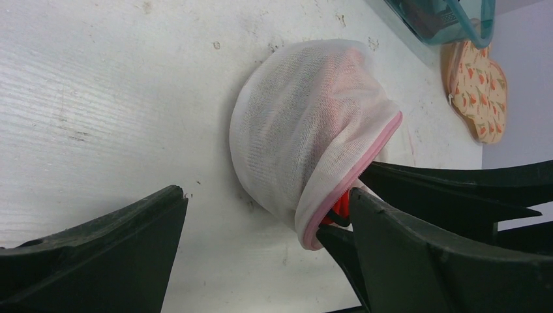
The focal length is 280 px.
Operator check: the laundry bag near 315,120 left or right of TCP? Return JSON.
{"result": "right"}
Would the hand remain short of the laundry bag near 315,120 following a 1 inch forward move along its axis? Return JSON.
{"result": true}
